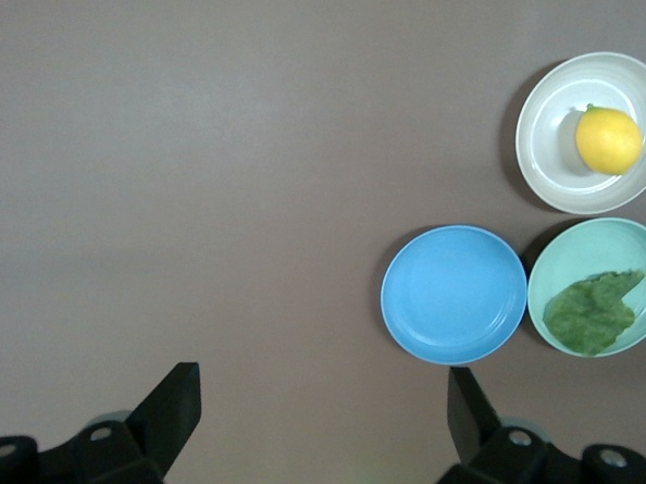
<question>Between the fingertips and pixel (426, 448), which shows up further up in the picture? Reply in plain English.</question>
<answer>The fingertips are further up in the picture.</answer>
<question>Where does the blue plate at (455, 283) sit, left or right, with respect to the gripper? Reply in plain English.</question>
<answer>Should be right.</answer>
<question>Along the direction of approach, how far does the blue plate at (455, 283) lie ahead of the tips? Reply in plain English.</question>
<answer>That'd be 41.5 cm.</answer>
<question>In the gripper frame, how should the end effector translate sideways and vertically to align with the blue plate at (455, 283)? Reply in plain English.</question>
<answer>Move 15.3 cm right and 5.1 cm down.</answer>
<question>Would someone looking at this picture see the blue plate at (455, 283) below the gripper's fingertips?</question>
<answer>No.</answer>
